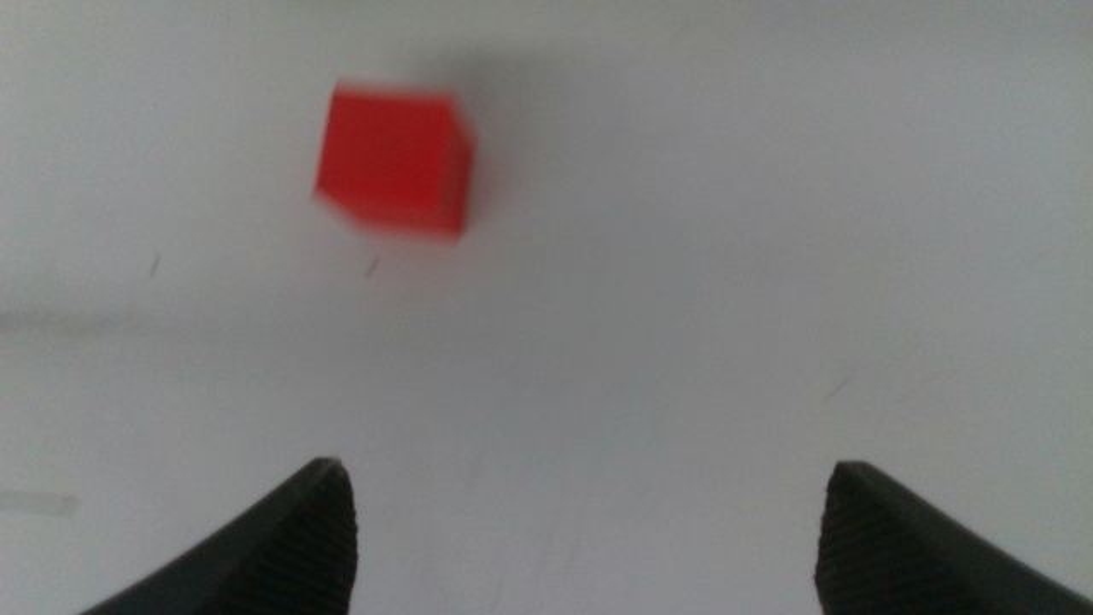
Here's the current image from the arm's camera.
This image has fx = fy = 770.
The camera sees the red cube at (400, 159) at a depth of 11.6 inches.
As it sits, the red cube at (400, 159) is 2.8 inches tall.
